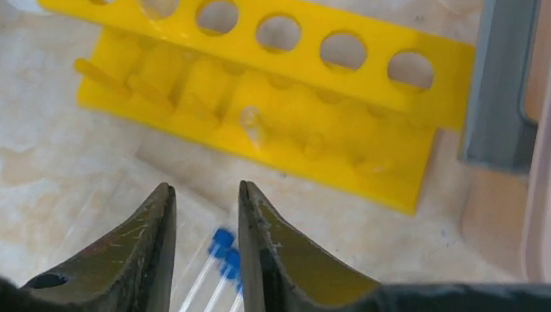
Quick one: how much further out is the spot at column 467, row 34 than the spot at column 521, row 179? about 13.0 centimetres
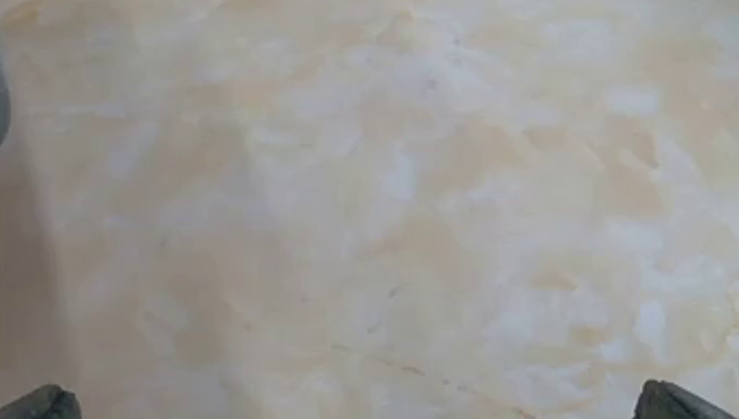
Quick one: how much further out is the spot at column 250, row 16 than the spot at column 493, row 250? about 6.4 centimetres
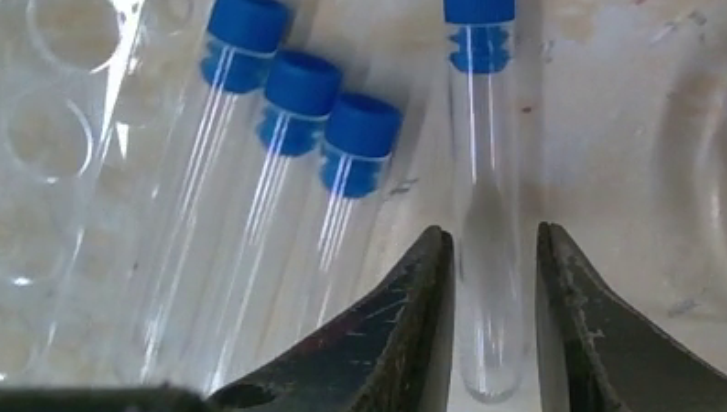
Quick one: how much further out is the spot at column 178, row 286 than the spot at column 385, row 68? about 2.3 centimetres
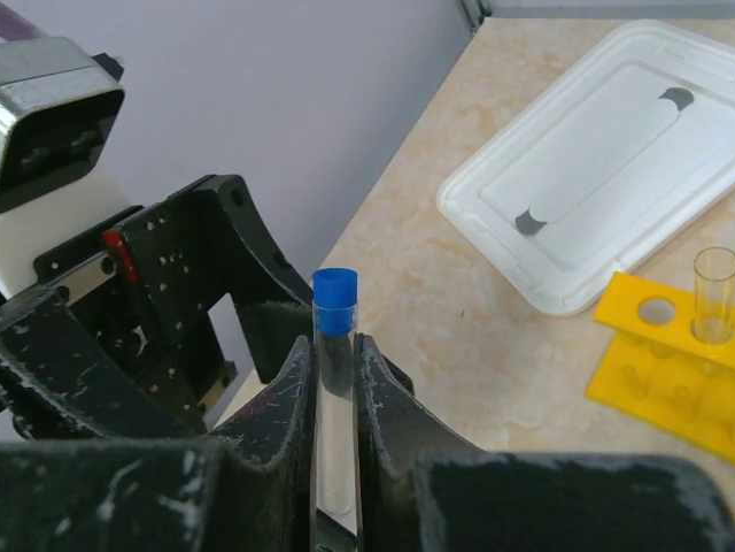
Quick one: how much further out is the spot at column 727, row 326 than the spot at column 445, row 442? about 21.8 centimetres
